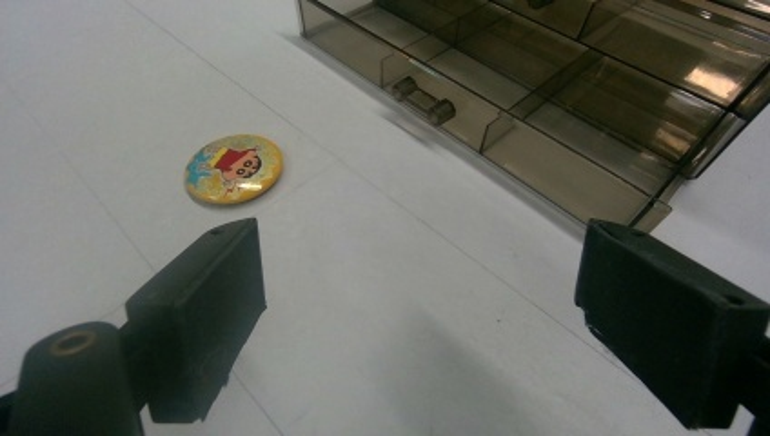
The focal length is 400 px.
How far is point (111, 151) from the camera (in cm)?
19.0
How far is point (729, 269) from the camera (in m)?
0.166
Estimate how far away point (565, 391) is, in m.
0.132
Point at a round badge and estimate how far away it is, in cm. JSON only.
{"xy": [236, 166], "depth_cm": 17.8}
